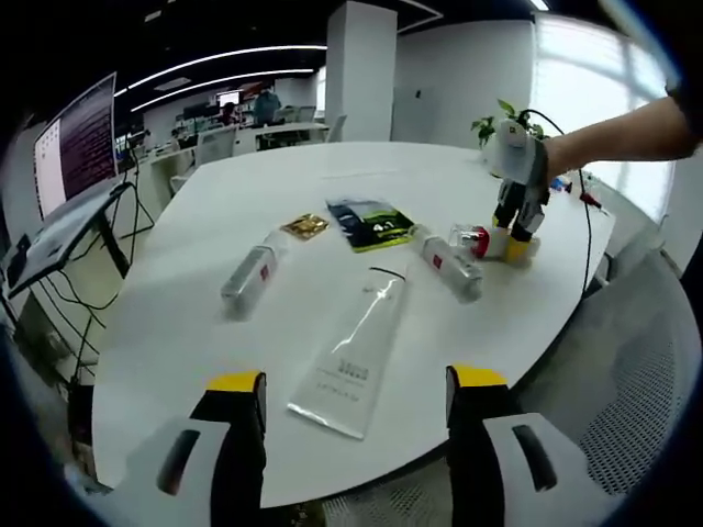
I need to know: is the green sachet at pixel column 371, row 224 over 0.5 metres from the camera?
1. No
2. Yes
1
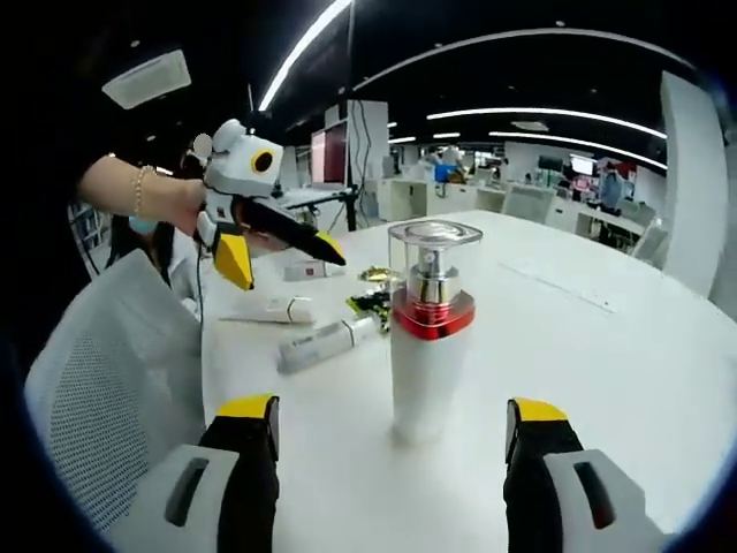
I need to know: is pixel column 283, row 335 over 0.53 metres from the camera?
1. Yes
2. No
2
